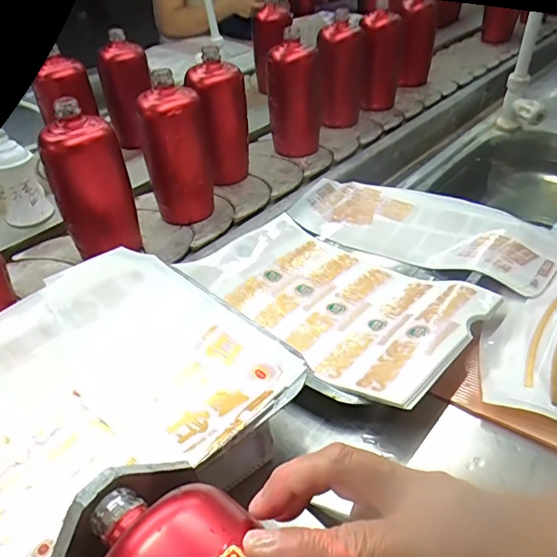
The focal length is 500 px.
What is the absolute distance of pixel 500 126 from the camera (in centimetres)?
96.6

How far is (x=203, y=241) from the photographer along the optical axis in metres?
0.638

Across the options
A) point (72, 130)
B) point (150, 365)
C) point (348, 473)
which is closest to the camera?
point (348, 473)

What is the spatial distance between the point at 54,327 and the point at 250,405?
0.229 metres

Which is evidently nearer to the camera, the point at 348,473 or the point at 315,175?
the point at 348,473

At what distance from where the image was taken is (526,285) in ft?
1.706

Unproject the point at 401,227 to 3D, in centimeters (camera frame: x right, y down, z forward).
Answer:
(16.2, -6.7, 65.7)

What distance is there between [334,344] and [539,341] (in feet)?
0.609

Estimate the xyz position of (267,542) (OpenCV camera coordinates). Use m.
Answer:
(-0.004, 0.106, 0.200)

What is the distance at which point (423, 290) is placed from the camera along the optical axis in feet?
1.755

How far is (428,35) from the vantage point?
0.949 meters

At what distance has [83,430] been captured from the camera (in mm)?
381

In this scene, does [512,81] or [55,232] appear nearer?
[55,232]

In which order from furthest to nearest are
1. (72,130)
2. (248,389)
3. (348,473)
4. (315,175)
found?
1. (315,175)
2. (72,130)
3. (248,389)
4. (348,473)

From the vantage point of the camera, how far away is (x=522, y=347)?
1.498 feet

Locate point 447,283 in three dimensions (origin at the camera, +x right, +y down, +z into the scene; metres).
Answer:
(0.179, 0.005, 0.527)

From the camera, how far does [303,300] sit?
54.8cm

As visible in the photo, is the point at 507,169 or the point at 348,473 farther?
the point at 507,169

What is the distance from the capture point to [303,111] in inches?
32.10

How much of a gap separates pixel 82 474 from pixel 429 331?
31.1 cm

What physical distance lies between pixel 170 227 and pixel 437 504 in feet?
1.793

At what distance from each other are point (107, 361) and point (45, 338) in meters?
0.075

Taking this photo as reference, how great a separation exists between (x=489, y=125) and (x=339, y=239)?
0.502 meters
